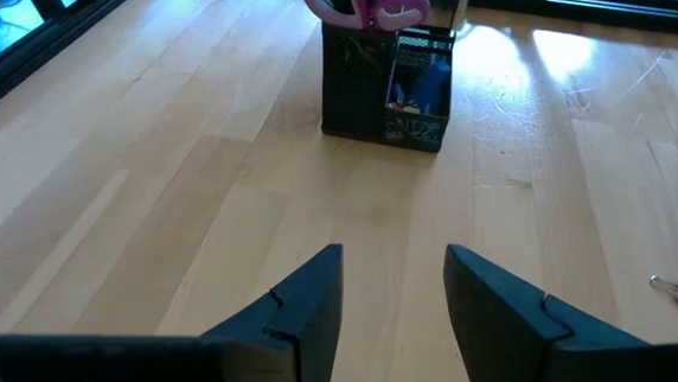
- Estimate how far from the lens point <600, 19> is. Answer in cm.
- roughly 48.3 centimeters
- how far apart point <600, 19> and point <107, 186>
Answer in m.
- roughly 0.592 meters
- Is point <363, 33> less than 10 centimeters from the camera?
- no
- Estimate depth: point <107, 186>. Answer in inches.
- roughly 11.8 inches
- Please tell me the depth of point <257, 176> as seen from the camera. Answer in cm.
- roughly 31.0 centimeters
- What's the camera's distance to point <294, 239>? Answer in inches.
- roughly 10.8 inches
